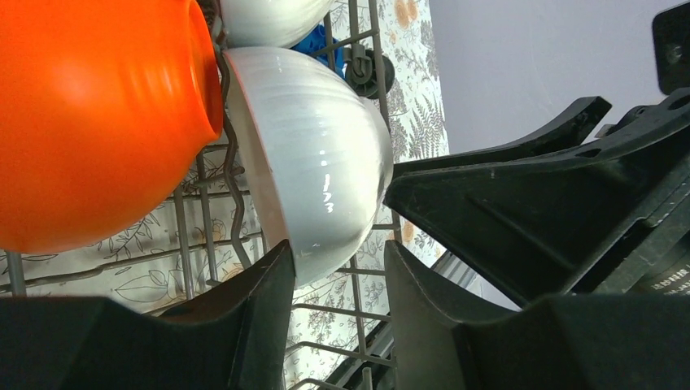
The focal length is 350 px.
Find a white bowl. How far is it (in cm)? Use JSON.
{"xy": [315, 144], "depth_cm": 13.5}
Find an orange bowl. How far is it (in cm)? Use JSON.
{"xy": [111, 101], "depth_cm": 8.8}
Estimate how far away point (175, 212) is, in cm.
19.6
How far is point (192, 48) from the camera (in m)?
0.107
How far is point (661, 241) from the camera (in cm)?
13.1
